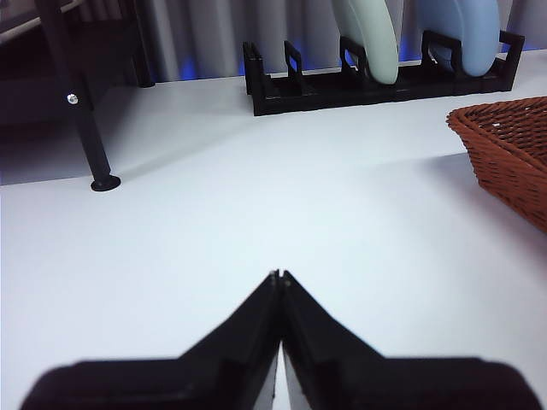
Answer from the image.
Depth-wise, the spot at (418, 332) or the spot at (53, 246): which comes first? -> The spot at (418, 332)
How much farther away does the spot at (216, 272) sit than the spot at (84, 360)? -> Approx. 2.3 inches
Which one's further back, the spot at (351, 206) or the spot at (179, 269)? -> The spot at (351, 206)
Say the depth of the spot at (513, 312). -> Approx. 9.9 inches
